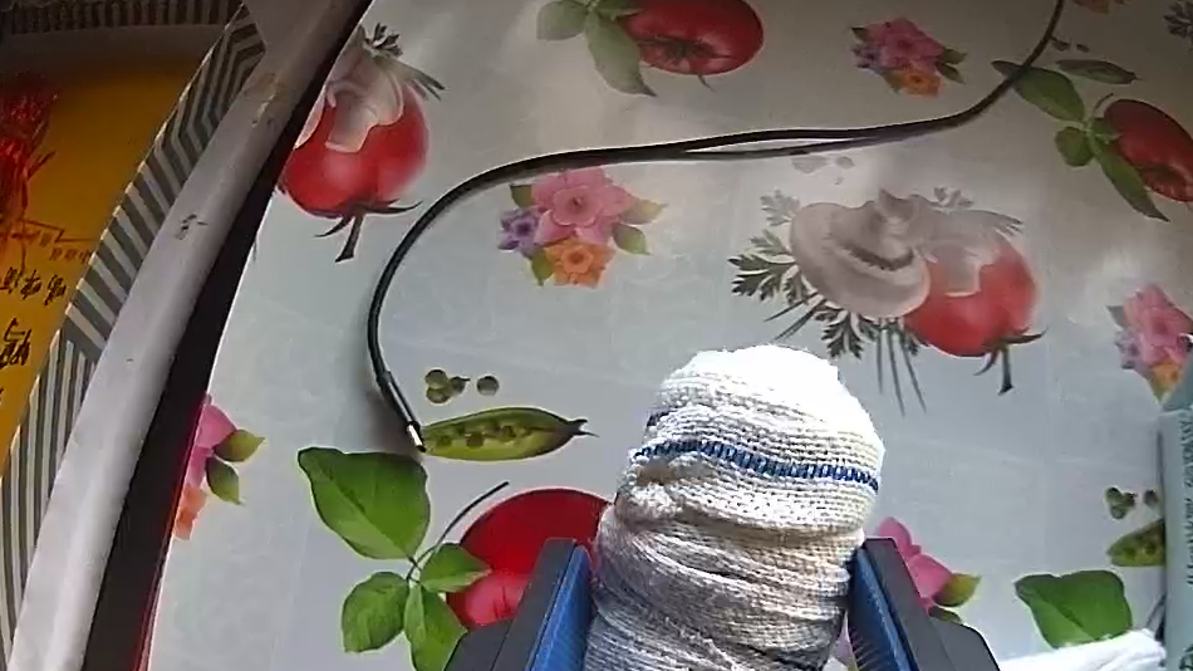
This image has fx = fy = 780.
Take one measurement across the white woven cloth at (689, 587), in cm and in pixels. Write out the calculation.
True size ≈ 3.8 cm
Edges: (594, 562), (839, 626)
Size in pixels = √((839 - 594)² + (626 - 562)²) = 253 px
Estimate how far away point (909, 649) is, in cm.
9.0
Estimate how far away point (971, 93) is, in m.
0.34
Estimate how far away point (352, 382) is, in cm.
24.6
